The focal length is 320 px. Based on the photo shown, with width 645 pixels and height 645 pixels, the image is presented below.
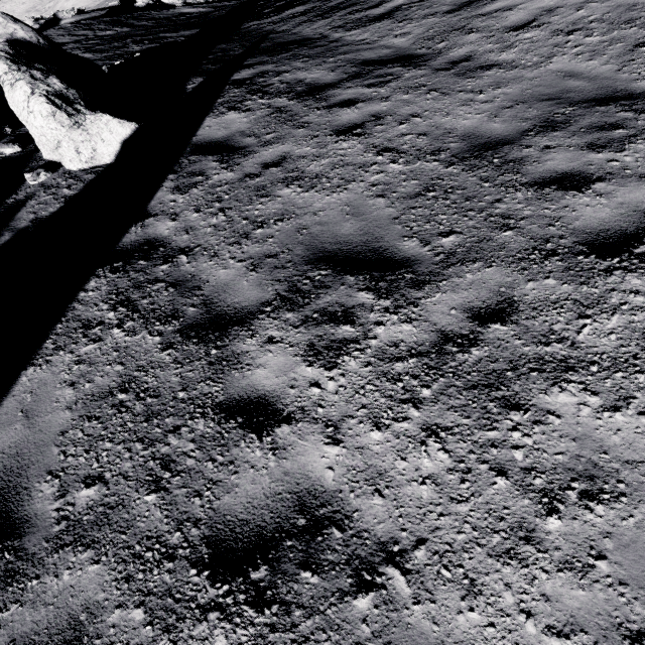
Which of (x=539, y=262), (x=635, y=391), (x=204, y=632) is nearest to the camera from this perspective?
(x=204, y=632)

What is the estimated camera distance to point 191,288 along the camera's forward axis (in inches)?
157

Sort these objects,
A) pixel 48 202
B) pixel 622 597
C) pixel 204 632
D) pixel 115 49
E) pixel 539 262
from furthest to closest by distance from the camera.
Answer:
pixel 115 49
pixel 48 202
pixel 539 262
pixel 204 632
pixel 622 597

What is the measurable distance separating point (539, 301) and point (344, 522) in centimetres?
245

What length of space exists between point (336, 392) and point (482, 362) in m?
1.26

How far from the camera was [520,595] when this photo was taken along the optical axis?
6.42 ft

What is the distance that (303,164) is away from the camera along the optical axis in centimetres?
504

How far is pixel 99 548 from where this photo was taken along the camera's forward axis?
98.3 inches

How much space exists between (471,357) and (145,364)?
322 cm

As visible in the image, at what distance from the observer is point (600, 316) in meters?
2.65

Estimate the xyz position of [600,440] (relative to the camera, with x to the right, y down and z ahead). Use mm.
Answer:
(1930, 823, 2242)

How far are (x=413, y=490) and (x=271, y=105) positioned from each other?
7.34 meters

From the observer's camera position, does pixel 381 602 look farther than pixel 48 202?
No

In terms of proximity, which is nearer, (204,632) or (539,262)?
(204,632)

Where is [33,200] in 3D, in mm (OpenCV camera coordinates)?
(-5267, -2234, 5883)

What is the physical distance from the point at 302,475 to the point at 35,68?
8536 millimetres

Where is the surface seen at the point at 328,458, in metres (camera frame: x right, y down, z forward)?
(0.04, 1.10, 2.62)

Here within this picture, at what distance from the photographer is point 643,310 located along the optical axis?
8.52 ft

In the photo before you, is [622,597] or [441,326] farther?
[441,326]

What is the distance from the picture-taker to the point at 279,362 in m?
3.16

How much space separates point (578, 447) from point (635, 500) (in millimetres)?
380

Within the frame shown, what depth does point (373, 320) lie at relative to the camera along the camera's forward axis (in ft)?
10.3

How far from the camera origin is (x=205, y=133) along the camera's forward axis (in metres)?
6.46
